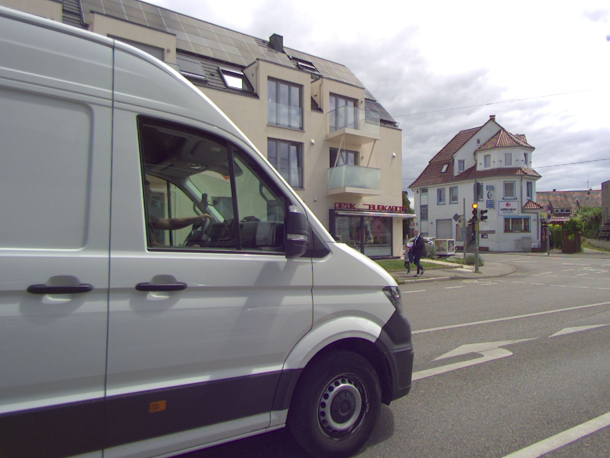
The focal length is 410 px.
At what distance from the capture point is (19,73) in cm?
199

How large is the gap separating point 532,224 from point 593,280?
1105 inches

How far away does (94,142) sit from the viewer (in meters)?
3.50

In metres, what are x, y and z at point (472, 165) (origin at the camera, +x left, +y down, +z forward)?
(-18.02, -6.50, 42.72)

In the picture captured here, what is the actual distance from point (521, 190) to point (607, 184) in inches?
565

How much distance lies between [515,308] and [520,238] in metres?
34.6

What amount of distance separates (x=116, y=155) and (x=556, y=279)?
15.6m

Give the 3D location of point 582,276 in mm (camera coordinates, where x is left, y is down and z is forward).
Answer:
(-11083, 1824, 15698)

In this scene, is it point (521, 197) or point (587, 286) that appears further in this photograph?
point (521, 197)

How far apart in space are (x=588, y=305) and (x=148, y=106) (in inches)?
390

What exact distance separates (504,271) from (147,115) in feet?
64.0

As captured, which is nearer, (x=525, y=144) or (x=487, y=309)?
(x=487, y=309)

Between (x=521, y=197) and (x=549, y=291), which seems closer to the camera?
(x=549, y=291)

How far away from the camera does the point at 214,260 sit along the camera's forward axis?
2339 millimetres

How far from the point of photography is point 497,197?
40.0 metres

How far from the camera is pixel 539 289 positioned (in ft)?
38.5

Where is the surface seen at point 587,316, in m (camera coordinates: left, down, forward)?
(-5.32, 1.59, 7.38)

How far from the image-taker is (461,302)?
9379 mm

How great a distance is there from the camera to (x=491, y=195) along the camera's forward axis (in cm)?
4031

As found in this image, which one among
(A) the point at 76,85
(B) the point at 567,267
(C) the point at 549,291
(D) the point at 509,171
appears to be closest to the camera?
(A) the point at 76,85

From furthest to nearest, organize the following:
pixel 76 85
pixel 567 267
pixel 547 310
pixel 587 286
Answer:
1. pixel 567 267
2. pixel 587 286
3. pixel 547 310
4. pixel 76 85

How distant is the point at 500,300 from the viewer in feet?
31.6

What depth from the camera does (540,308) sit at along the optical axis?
8351 millimetres
